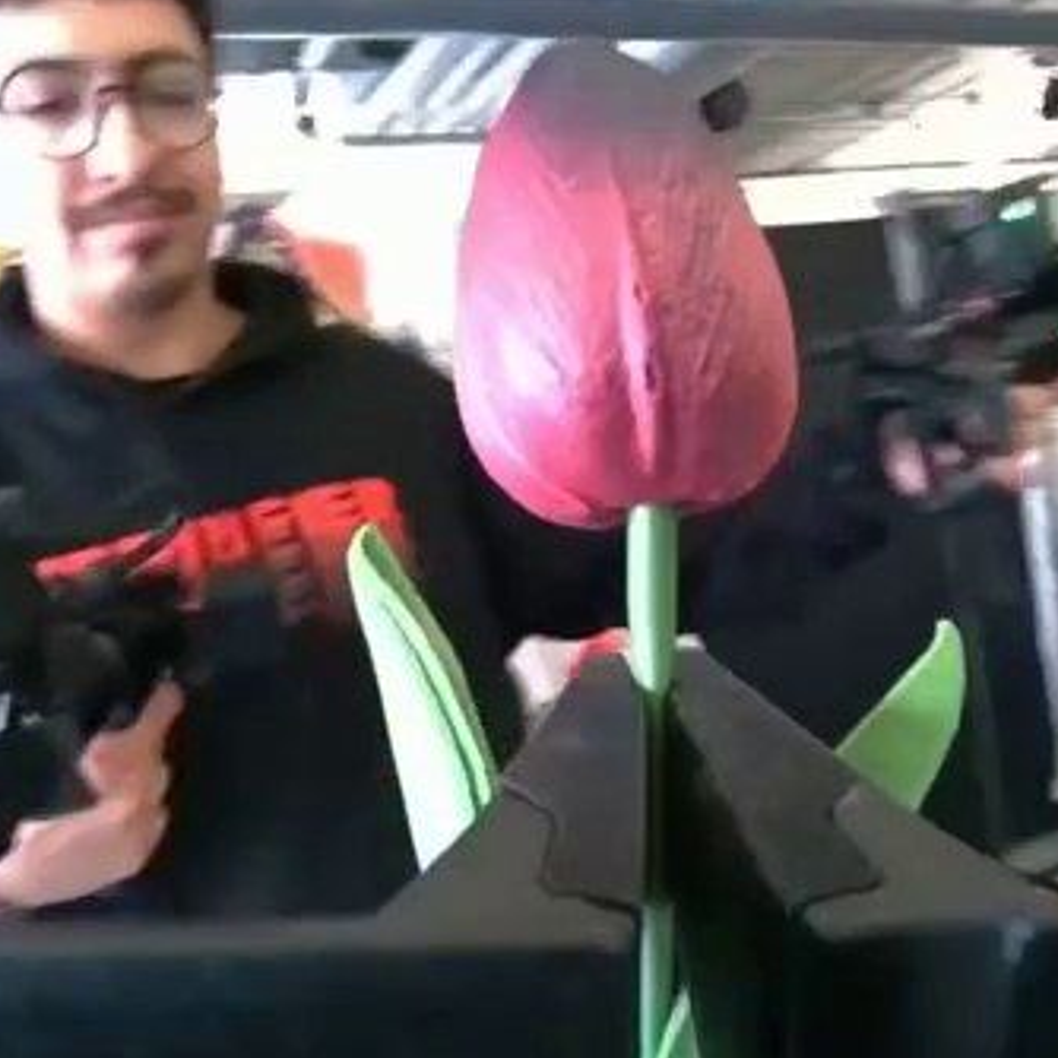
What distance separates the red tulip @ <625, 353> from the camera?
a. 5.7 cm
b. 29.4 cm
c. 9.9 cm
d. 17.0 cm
c.
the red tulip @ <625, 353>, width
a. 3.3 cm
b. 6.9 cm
a.
